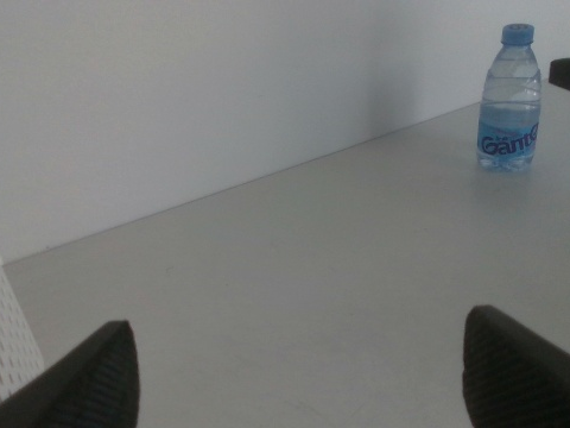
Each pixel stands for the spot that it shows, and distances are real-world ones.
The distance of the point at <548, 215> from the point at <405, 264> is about 168 millimetres.
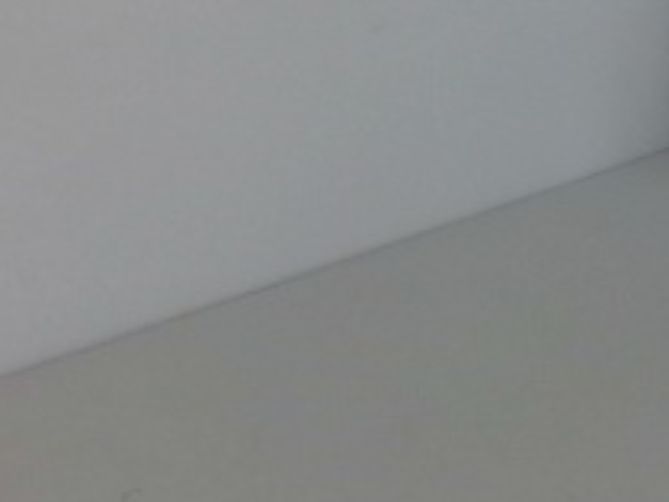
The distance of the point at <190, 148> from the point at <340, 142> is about 72 millimetres.
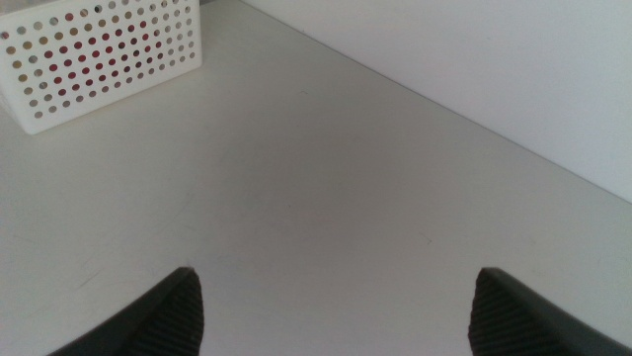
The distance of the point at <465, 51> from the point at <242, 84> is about 297 millimetres.
